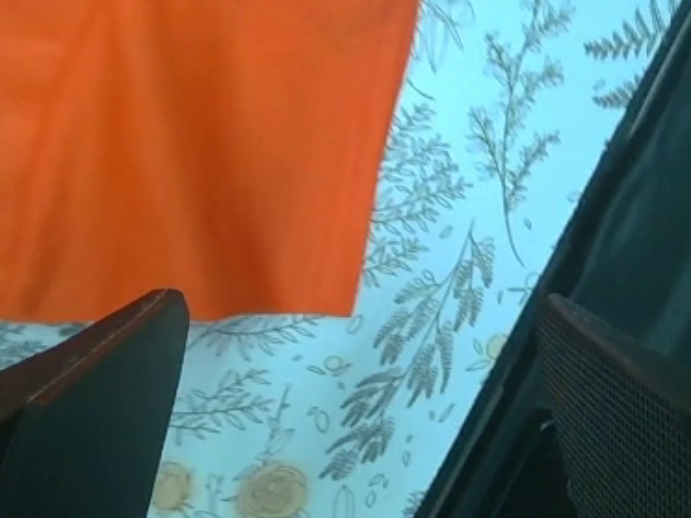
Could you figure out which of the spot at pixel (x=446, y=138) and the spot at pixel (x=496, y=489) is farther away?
The spot at pixel (x=496, y=489)
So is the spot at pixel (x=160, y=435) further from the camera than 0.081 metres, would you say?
Yes
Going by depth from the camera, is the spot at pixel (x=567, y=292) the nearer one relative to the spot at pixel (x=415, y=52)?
No
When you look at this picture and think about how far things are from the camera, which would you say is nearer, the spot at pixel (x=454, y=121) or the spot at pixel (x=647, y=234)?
The spot at pixel (x=454, y=121)
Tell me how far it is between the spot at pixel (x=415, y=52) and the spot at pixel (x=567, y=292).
0.118 metres
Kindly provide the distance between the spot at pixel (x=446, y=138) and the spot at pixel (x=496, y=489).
0.154 metres
